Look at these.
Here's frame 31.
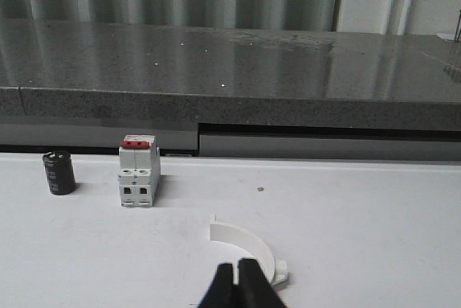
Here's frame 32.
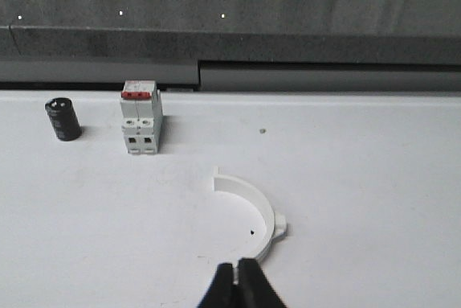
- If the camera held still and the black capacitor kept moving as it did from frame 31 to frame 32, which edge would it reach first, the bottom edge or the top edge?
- The top edge
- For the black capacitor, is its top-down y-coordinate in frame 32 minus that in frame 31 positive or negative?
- Negative
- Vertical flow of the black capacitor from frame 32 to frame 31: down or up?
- Down
